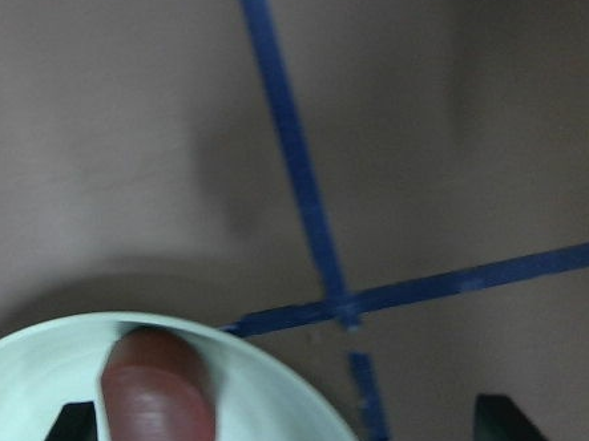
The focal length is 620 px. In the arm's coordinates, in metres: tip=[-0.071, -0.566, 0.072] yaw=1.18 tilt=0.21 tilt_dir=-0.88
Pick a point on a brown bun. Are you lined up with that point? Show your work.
Brown bun: at (157, 412)
Going straight down, the gripper lands at: (286, 284)
Error right in the image ≈ -0.044 m
Error up in the image ≈ -0.033 m
Image right, in the arm's axes = (cos(yaw), sin(yaw)) = (cos(1.18), sin(1.18)) = (0.381, 0.925)
Image up, in the arm's axes = (-sin(yaw), cos(yaw)) = (-0.925, 0.381)
Move = error right × image right + error up × image up = -0.044 × (0.381, 0.925) + (-0.033) × (-0.925, 0.381) = (0.014, -0.053) m
Goal = tip + move = (-0.071, -0.566) + (0.014, -0.053) = (-0.057, -0.619) m
Length of the move = √(0.014² + (-0.053)²) = 0.055 m
Lined up (within 0.02 m)? 0.055 ≥ 0.02, so no
